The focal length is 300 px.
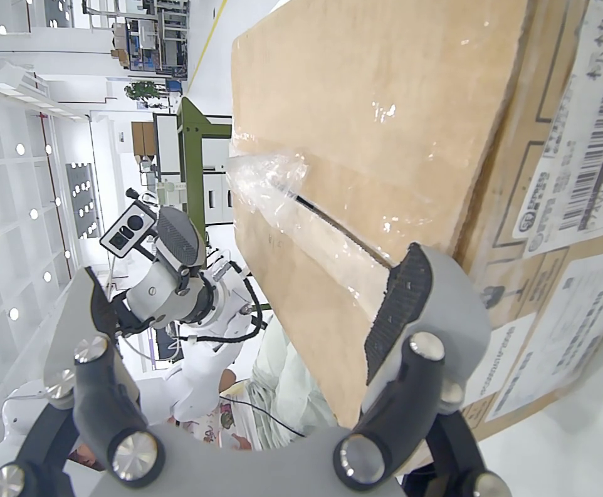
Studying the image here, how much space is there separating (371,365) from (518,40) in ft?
0.300

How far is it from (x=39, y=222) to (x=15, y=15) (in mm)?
3618

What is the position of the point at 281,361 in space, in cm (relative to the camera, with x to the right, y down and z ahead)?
(-6.8, 34.7, 91.0)

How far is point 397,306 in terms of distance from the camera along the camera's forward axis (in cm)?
8.9

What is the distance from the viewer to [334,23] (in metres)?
0.136

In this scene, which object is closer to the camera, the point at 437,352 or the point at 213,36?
the point at 437,352

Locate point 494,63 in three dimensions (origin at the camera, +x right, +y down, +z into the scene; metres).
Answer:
(0.051, -0.049, 0.081)

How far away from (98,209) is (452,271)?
289.87 inches

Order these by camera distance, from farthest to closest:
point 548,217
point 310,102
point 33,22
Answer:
1. point 33,22
2. point 310,102
3. point 548,217

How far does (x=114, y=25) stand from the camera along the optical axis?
4.484 metres

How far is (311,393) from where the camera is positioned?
740 mm

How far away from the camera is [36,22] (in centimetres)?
434.0

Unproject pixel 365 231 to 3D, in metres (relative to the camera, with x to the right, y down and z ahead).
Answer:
(0.027, -0.008, 0.137)

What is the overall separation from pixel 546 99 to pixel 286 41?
0.498 ft

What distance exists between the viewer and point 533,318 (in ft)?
0.424

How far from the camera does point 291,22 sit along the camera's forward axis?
0.171m

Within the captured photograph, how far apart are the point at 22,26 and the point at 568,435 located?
7406 millimetres

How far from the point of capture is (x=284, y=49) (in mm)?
186

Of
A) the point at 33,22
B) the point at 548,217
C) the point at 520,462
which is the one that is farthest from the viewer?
the point at 33,22

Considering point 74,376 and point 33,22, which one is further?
point 33,22

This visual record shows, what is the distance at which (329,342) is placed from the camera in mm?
184

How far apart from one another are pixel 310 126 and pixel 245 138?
0.456ft

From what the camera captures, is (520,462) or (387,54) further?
(520,462)
